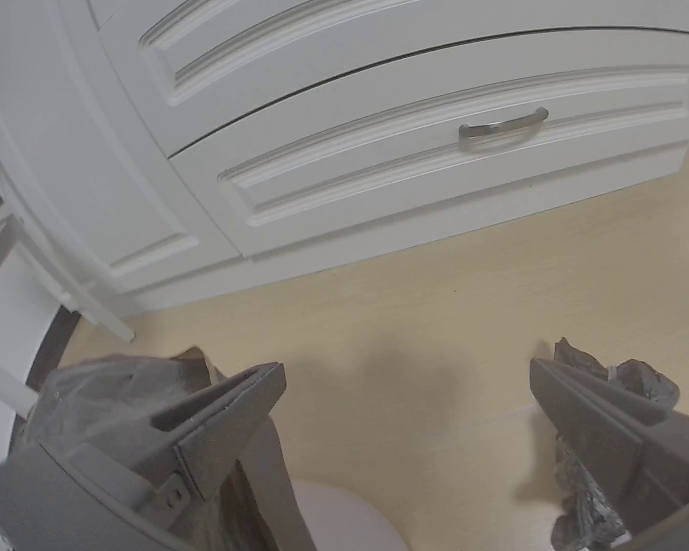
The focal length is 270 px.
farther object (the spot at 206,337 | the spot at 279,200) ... The spot at 206,337.
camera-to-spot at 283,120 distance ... 10 inches.
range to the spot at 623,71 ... 6 inches.
